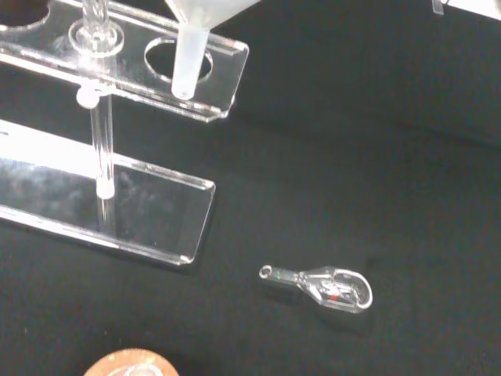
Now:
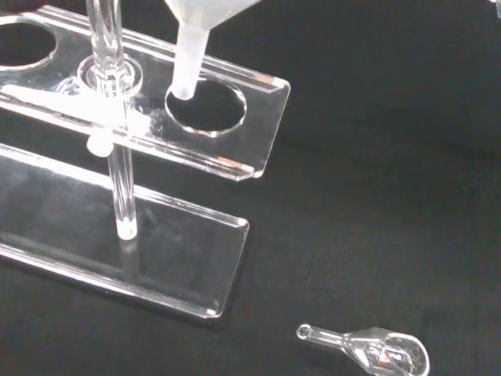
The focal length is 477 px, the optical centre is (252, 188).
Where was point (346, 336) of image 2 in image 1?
[301, 274]
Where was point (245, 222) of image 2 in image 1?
[212, 184]
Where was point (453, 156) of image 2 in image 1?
[393, 130]
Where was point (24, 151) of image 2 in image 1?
[9, 123]
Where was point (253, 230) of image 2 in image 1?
[219, 192]
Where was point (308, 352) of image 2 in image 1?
[269, 291]
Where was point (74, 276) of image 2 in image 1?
[57, 231]
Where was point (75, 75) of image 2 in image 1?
[66, 35]
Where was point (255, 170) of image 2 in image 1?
[221, 111]
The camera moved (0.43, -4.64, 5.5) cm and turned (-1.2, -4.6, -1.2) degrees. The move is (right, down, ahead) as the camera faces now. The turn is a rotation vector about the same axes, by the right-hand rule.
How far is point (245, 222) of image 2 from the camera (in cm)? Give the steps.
Same point in image 1: (212, 184)
Lens distortion: small
With the camera's turn undone = (212, 184) rotated by (1.2, 4.6, 1.2) degrees = (251, 174)
Parallax in y = 174 - 222 = -48 px
Pixels from centre = 174 - 188 = -14 px
Depth = (focal length * move down - pixels from centre * move ahead) / parallax = (477 * (-4.64) - (-14) * 5.5) / (-48) = (-2213.28 - (-77)) / (-48) = -2136.28 / (-48) = 44.5 cm
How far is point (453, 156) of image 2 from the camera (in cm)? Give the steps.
Same point in image 1: (393, 130)
Lens distortion: small
With the camera's turn undone = (393, 130) rotated by (1.2, 4.6, 1.2) degrees = (438, 122)
Parallax in y = 122 - 156 = -34 px
Pixels from centre = 122 - 188 = -66 px
Depth = (focal length * move down - pixels from centre * move ahead) / parallax = (477 * (-4.64) - (-66) * 5.5) / (-34) = (-2213.28 - (-363)) / (-34) = -1850.28 / (-34) = 54.4 cm
